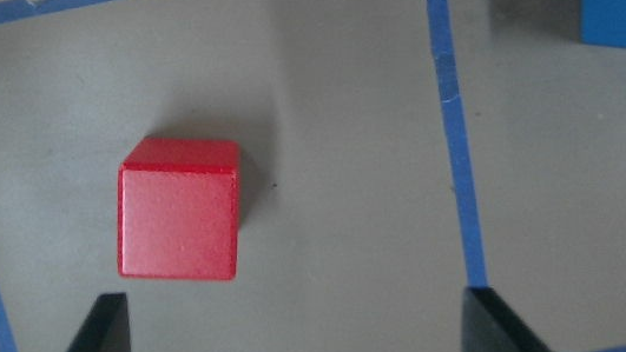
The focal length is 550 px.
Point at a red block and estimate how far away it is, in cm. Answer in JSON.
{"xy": [179, 217], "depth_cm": 22.7}
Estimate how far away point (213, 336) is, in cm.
28.7
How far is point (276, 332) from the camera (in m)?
0.287
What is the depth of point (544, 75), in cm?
26.6
